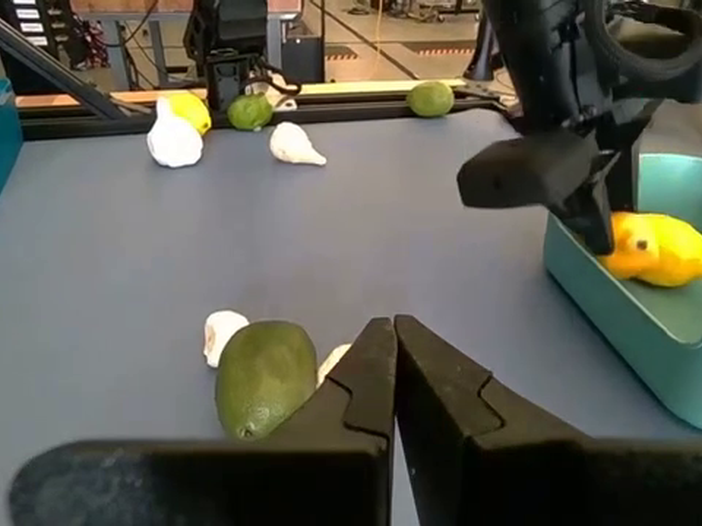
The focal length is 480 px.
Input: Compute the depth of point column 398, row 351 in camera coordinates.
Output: 8.7 centimetres
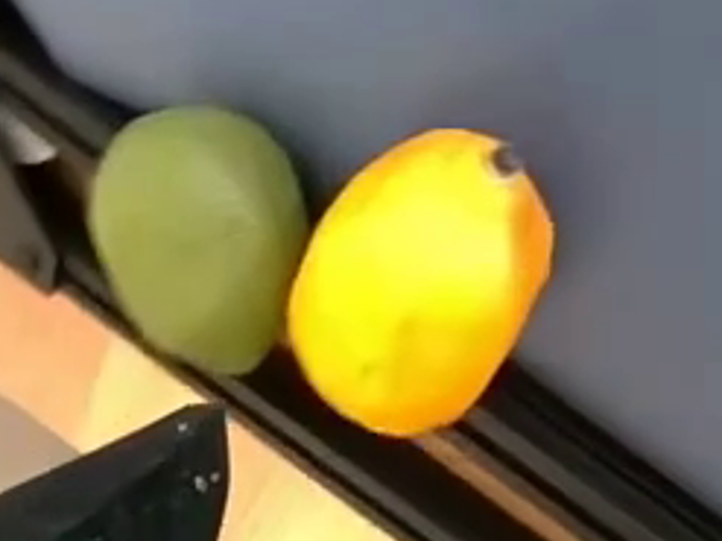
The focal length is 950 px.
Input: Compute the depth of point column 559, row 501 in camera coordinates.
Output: 24.6 centimetres
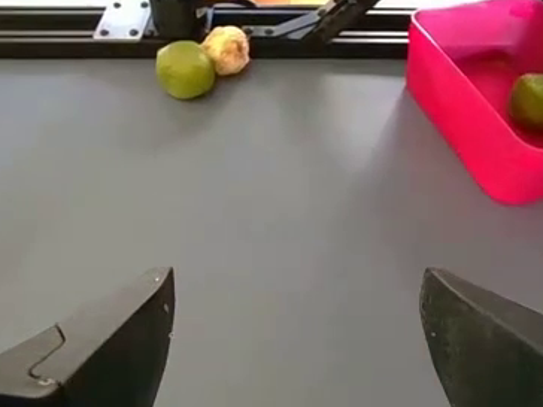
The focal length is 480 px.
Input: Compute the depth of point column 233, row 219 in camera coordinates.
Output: 35.8 centimetres
